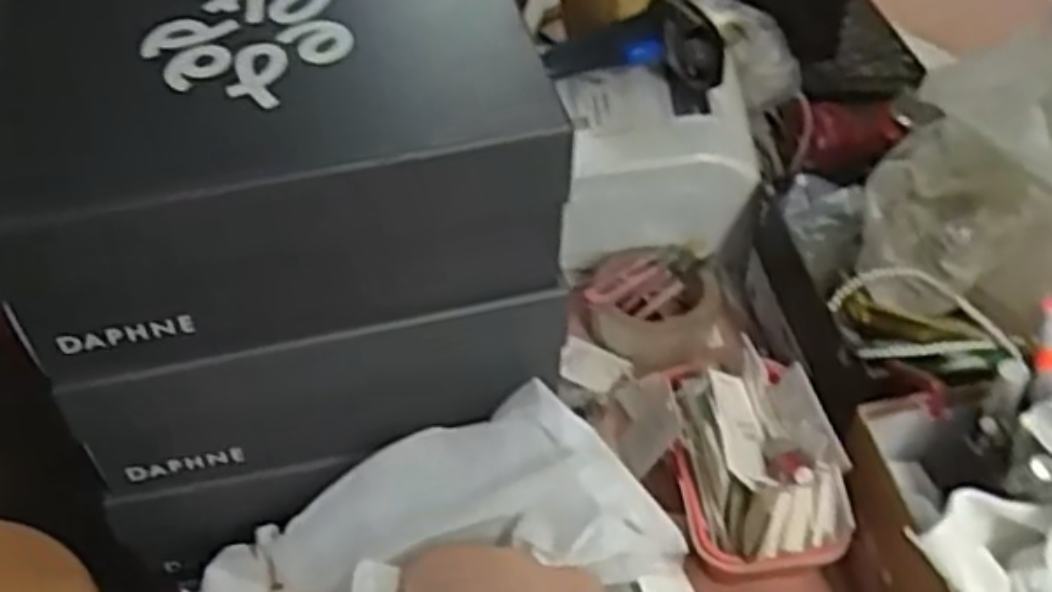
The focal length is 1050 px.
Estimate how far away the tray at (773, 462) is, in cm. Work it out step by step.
Endpoints: (746, 343), (744, 577)
Real size: about 15.8 cm
Size in the image = sqrt((746 - 744)^2 + (577 - 343)^2) = 234 px
Depth = focal length * real size / size in the image = 1050 * 15.8 / 234 = 70.9 cm
